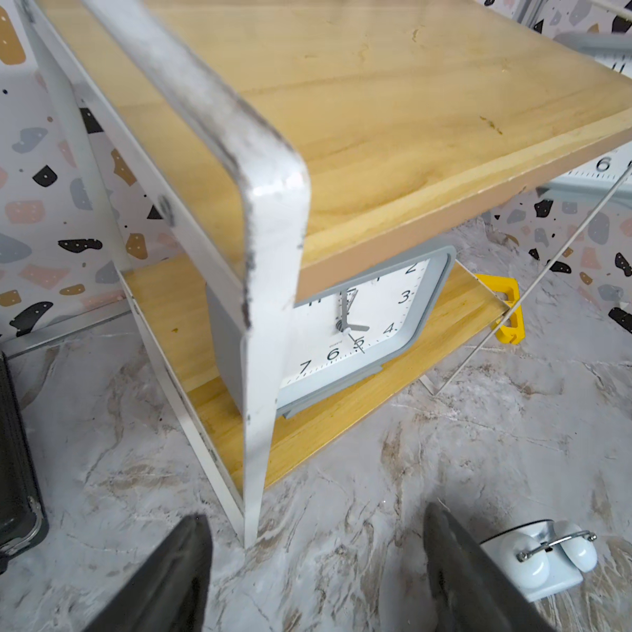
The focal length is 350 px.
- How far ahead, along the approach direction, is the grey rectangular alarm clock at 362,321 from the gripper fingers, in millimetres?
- 138 mm
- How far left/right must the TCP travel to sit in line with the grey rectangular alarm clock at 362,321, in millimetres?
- 27 mm right
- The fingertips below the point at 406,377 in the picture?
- yes
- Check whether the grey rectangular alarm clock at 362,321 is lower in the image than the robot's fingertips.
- no
